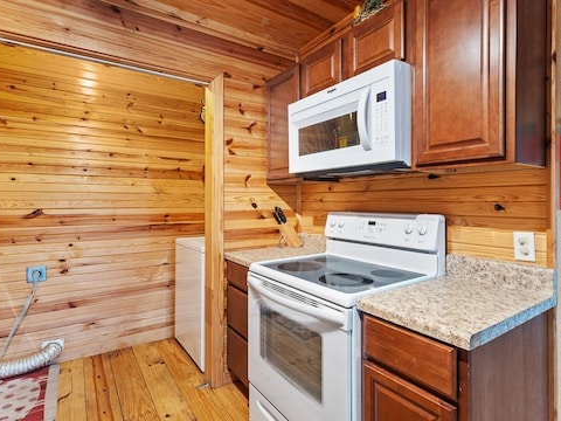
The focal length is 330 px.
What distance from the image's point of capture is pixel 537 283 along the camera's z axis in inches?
47.4

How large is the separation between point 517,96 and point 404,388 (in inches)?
38.6

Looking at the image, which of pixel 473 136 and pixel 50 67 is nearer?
pixel 473 136

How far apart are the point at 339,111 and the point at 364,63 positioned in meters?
0.24

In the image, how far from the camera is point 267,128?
227 centimetres

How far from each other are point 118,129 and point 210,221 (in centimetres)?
121

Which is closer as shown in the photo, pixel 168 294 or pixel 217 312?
pixel 217 312

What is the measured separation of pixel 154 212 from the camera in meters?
2.78

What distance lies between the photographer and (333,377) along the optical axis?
1.17 m

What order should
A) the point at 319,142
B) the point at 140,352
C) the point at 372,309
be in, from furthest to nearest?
the point at 140,352, the point at 319,142, the point at 372,309

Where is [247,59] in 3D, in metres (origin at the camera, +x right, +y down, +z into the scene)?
(-0.22, -1.00, 2.20)

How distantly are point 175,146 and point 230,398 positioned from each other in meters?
1.97

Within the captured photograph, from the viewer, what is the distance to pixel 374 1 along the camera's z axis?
157 centimetres

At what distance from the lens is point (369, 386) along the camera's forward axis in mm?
1098

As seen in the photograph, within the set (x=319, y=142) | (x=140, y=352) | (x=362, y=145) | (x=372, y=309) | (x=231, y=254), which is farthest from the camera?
(x=140, y=352)

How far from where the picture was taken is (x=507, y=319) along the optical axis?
961mm

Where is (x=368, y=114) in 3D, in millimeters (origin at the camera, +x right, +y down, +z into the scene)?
(375, -408, 1395)

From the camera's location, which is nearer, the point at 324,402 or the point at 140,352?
the point at 324,402

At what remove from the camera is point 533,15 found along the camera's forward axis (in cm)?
112

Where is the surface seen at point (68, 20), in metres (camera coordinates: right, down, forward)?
(-1.05, -0.94, 1.67)

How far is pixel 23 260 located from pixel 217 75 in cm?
182

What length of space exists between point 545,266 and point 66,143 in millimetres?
2911

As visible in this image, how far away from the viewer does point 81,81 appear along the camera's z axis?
250 centimetres
